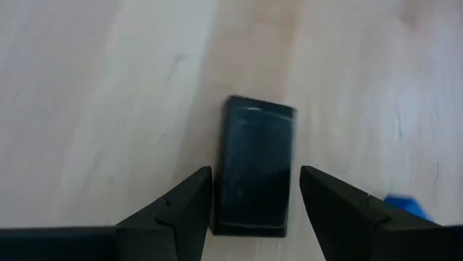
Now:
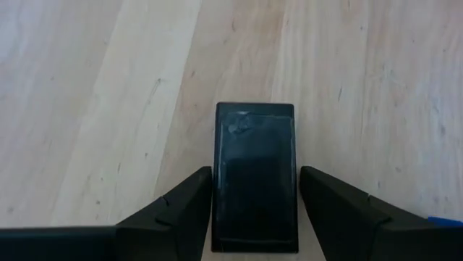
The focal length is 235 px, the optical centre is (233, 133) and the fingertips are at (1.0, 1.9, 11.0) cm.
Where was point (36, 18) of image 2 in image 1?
out of view
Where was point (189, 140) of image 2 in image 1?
[210, 122]
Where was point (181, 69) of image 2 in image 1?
[202, 51]
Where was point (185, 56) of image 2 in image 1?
[206, 38]
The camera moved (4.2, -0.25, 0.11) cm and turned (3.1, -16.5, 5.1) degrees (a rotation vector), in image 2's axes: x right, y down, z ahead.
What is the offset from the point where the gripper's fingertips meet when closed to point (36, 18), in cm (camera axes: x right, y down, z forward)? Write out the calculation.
In image 1: out of view, so can't triangulate
Estimated depth: about 13.0 cm
Right of the camera = (x - centre x) * depth / focal length = (36 - 233) * 13.0 / 235 = -10.9 cm
Down from the camera = (y - centre y) * depth / focal length = (18 - 133) * 13.0 / 235 = -6.4 cm
Offset = (right, down, depth) - fingertips = (-10.9, -6.4, 13.0) - (1.0, 1.9, 11.0) = (-11.9, -8.3, 2.0) cm
Between the fingers? no
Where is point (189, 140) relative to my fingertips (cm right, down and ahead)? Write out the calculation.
In image 1: (210, 122)
Lens distortion: small
With the camera's turn undone = (210, 122) rotated by (-3.1, 16.5, -5.1) degrees = (278, 134)
Shift in x = 278 - 189 = 89 px
Pixels from centre = 278 - 233 = 45 px
Depth = (focal length * move right - pixels from centre * move ahead) / shift = (235 * 4.2 - 45 * 0.11) / 89 = (987 - 4.95) / 89 = 982.05 / 89 = 11.0 cm
Right of the camera = (x - centre x) * depth / focal length = (189 - 233) * 11.0 / 235 = -2.1 cm
Down from the camera = (y - centre y) * depth / focal length = (140 - 133) * 11.0 / 235 = 0.3 cm
Offset = (right, down, depth) - fingertips = (-2.1, 0.3, 11.0) - (1.0, 1.9, 11.0) = (-3.1, -1.6, 0.0) cm
Between the fingers? maybe
